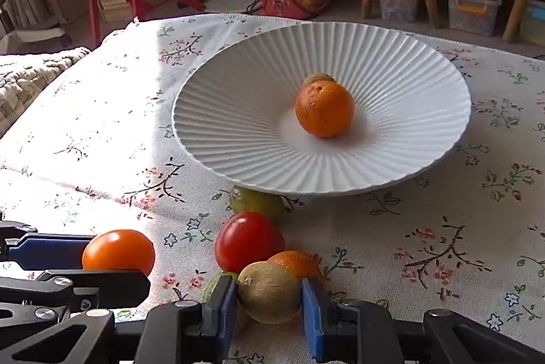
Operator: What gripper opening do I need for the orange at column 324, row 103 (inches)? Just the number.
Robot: 1.6
